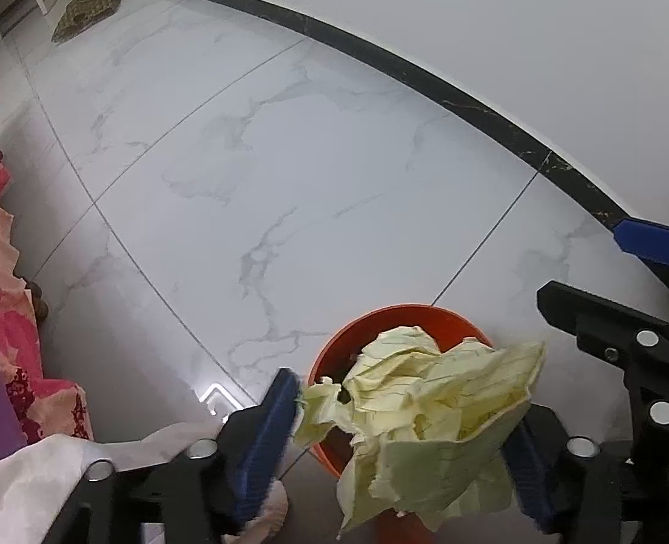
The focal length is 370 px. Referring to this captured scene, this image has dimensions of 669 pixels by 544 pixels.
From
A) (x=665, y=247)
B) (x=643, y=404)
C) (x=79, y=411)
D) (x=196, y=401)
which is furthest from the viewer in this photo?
(x=196, y=401)

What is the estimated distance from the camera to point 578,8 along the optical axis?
0.44 metres

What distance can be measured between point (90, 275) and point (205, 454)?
0.84 meters

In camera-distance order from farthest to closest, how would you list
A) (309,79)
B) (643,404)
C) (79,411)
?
(309,79)
(79,411)
(643,404)

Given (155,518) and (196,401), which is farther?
(196,401)

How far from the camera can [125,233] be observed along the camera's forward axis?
2.506 ft

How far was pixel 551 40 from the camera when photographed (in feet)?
1.75

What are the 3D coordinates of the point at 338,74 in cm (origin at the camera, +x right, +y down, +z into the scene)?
(-0.4, -53.5, 91.7)

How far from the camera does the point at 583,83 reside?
1.796 feet

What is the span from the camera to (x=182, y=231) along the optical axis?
2.477 feet

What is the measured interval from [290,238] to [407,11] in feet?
1.97

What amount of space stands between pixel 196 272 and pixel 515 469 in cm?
71.8

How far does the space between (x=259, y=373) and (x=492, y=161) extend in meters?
0.69

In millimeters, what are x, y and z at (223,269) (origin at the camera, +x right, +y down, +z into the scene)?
(-221, -6, 718)

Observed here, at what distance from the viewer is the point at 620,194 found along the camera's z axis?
65.0 centimetres

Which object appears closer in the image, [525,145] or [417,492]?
[417,492]

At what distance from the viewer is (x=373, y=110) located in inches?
33.91

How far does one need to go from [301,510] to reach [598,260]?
0.82m

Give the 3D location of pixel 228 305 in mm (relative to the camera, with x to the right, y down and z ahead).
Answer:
(-203, 61, 691)

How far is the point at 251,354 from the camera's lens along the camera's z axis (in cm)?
65.6

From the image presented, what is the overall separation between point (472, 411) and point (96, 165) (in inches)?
43.15

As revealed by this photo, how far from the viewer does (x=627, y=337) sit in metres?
0.09

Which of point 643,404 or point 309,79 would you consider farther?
point 309,79
